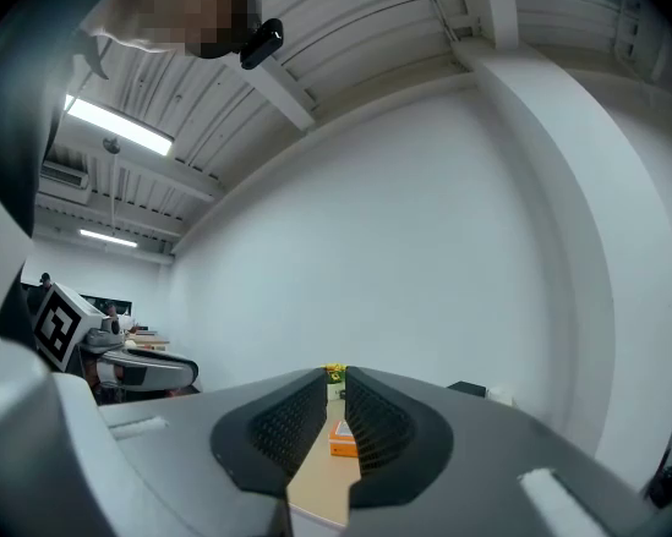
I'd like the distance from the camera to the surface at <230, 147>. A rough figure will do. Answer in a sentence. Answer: The z-distance from the camera to the surface at <230, 147> is 1.7 m.
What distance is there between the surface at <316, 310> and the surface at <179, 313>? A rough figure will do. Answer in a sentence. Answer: distance from the surface at <316, 310> to the surface at <179, 313> is roughly 2.8 m
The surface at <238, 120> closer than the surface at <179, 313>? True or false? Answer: true
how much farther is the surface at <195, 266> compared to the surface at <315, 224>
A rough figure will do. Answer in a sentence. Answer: The depth gap between the surface at <315, 224> and the farther surface at <195, 266> is 1.1 m.
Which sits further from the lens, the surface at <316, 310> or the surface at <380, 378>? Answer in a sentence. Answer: For the surface at <380, 378> versus the surface at <316, 310>, the deeper object is the surface at <316, 310>.
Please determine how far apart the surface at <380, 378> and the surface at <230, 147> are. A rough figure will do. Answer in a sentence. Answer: The surface at <380, 378> and the surface at <230, 147> sit about 2.5 m from each other.
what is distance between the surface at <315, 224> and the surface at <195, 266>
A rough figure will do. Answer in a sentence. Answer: A string stretched from the surface at <315, 224> to the surface at <195, 266> would measure 2.2 m.
